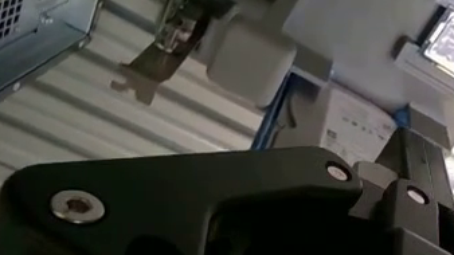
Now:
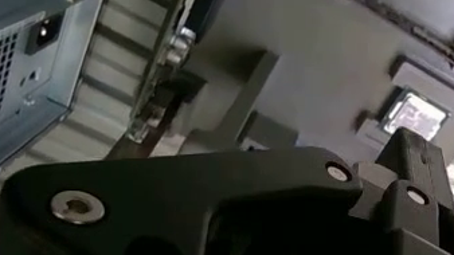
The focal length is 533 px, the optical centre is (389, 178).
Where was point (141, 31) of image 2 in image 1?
out of view
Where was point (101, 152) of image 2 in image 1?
[121, 86]
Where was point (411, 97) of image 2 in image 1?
out of view
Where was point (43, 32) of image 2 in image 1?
out of view
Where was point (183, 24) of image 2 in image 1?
out of view
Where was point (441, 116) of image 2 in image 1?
out of view
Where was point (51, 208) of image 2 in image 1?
on the gripper
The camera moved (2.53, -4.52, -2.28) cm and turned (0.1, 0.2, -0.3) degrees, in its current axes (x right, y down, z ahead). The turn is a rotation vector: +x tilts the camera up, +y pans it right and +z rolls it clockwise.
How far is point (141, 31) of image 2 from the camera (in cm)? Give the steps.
In image 1: out of view, so can't triangulate
Depth ≈ 34.6 cm
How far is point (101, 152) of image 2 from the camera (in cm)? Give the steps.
In image 1: (121, 86)
Lens distortion: small
Without the rotation = (121, 86) rotated by (-0.1, -0.2, 0.3) degrees = (119, 85)
Parallax in y = 85 − 152 = -67 px
Pixels from centre = 85 − 178 = -93 px
Depth = (focal length × move down − pixels from centre × move ahead) ÷ parallax = (533 × (-4.52) − (-93) × (-2.28)) ÷ (-67) = (-2409.16 − 212.04) ÷ (-67) = -2621.2 ÷ (-67) = 39.1 cm
